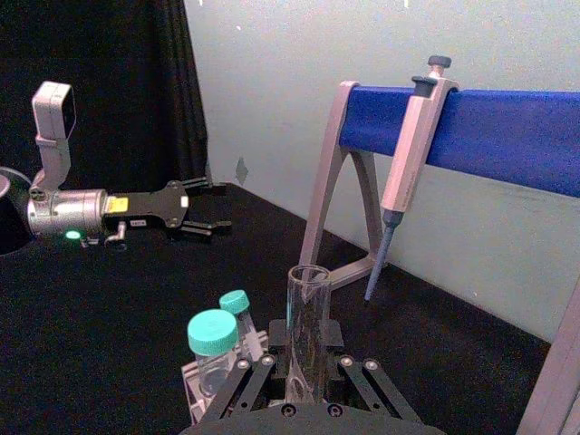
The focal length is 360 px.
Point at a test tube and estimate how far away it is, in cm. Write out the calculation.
Pixel: (309, 378)
Edge pixels: (287, 333), (326, 334)
Span in pixels = sqrt((326 - 287)**2 + (334 - 333)**2) = 39 px
True span ~ 1.5 cm
Distance = focal length * true span / span in pixels = 360 * 1.5 / 39 = 13.8 cm
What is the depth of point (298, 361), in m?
0.14
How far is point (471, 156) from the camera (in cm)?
29.5
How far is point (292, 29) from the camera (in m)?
0.63
